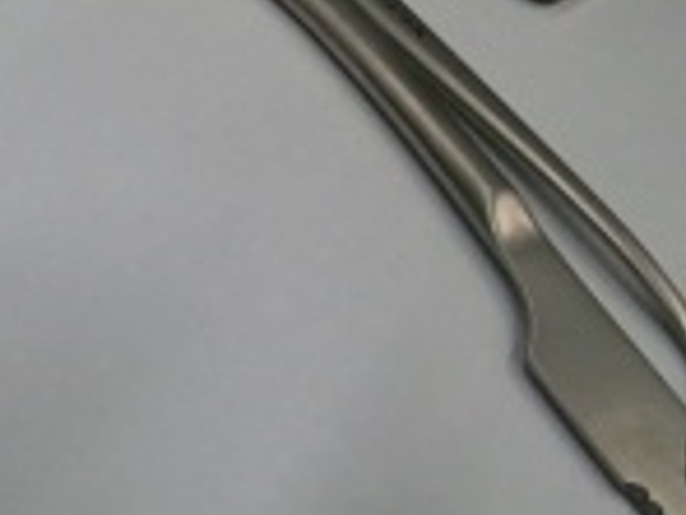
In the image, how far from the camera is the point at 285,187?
0.663 feet

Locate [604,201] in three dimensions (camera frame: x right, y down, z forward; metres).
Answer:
(0.053, -0.012, 0.227)

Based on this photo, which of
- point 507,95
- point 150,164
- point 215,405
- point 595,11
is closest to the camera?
point 215,405

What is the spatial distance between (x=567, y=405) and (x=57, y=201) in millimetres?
96

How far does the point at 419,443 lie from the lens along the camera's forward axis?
17.1 centimetres

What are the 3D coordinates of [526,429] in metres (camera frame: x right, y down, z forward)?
(0.029, 0.028, 0.179)

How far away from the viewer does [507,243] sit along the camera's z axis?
204 millimetres

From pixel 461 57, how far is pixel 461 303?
0.256 feet

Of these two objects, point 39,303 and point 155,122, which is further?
point 155,122

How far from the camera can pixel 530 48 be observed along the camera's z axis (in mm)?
260

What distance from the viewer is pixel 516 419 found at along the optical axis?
0.18 m

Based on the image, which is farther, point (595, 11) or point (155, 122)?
point (595, 11)

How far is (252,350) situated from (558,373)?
0.172 feet

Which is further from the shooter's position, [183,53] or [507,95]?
[507,95]

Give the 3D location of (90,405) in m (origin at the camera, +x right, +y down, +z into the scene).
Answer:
(-0.040, 0.024, 0.156)

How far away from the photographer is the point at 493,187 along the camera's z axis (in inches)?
8.39

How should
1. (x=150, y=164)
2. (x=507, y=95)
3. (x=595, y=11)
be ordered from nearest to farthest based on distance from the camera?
(x=150, y=164) → (x=507, y=95) → (x=595, y=11)

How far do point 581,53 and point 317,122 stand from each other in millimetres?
80

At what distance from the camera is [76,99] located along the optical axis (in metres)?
0.20

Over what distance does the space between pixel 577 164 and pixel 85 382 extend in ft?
0.40

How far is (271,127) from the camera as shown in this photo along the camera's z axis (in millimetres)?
214

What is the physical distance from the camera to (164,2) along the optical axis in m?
0.23
